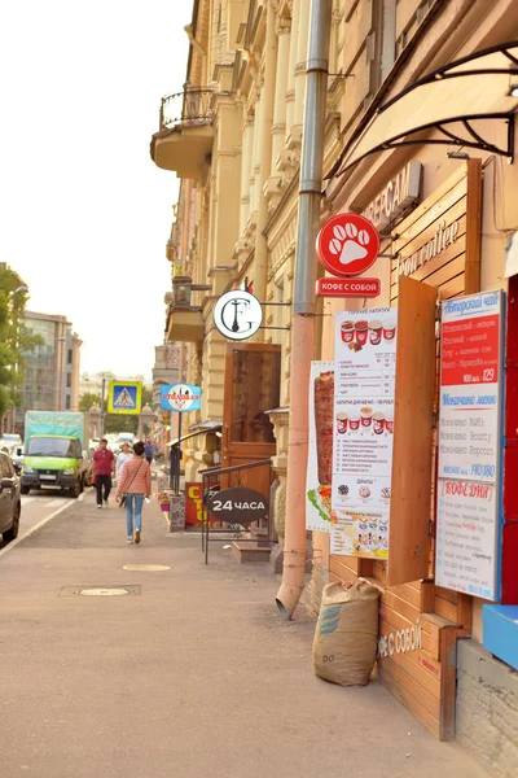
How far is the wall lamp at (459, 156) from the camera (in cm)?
655.3
